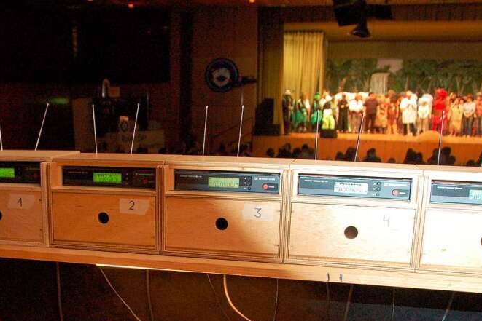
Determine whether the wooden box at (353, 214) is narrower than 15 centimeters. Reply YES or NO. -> NO
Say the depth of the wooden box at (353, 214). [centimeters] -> Maybe 200 centimeters.
